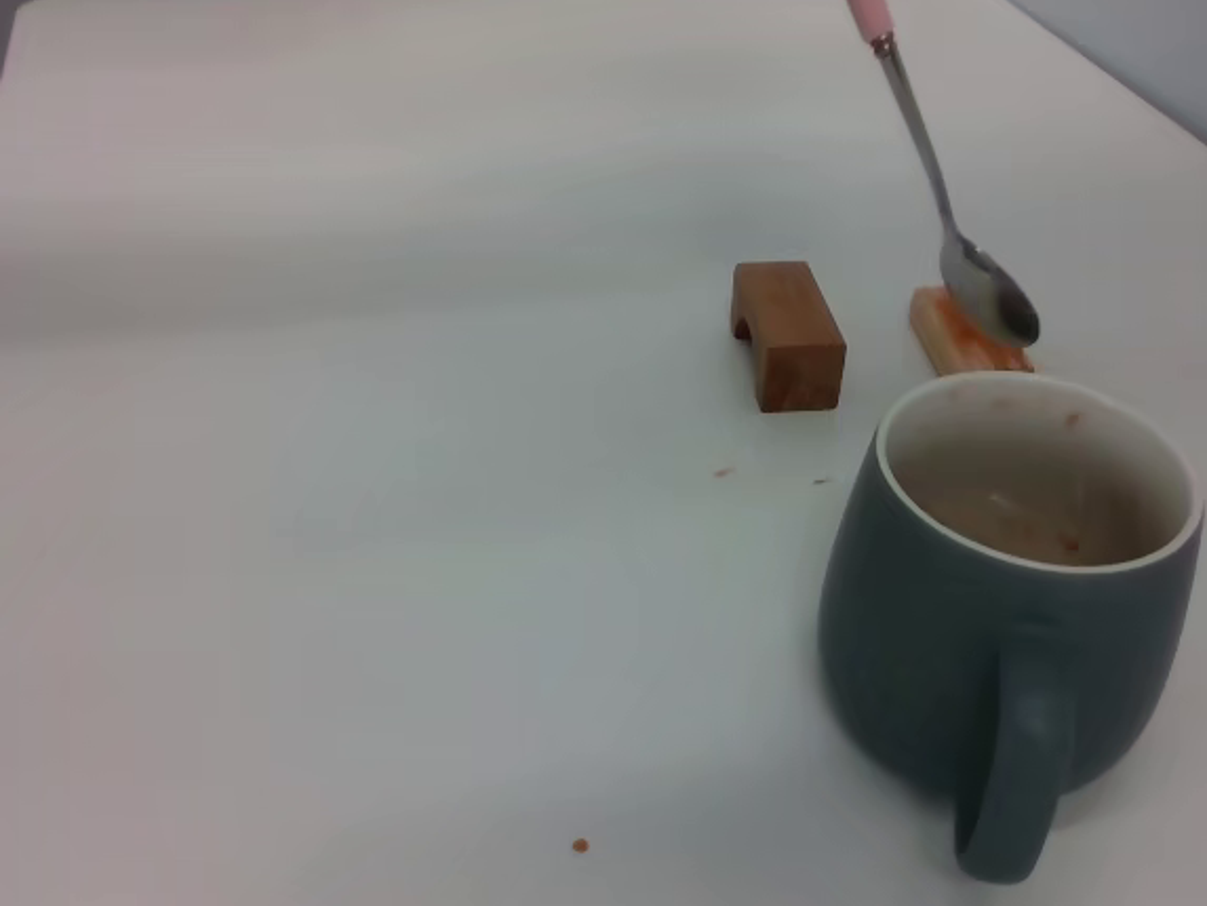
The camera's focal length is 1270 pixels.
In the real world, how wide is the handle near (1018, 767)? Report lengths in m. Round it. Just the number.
0.02
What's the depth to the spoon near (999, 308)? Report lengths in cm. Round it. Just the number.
47
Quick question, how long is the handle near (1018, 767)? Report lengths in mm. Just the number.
54
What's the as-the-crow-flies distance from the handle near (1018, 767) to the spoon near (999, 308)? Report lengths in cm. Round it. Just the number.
23
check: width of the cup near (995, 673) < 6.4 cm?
No.
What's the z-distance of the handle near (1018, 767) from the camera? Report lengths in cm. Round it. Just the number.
28
